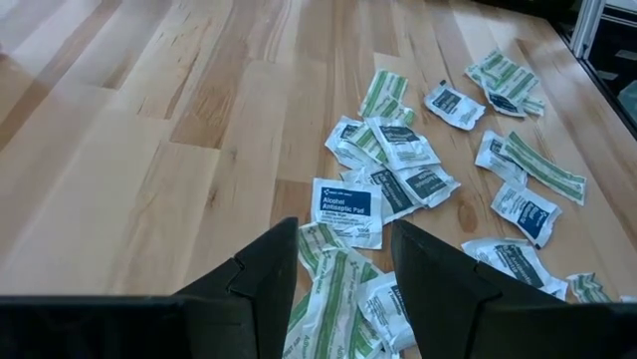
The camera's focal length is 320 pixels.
- If a perception system reported the pale green-striped strip packet at (564, 182)'s side relative to the gripper in the camera view with left and right swapped by a bug, which side would it report, left or right?
- Left.
- If the camera pans left, will the pale green-striped strip packet at (564, 182) drift toward the middle of the frame?
- No.
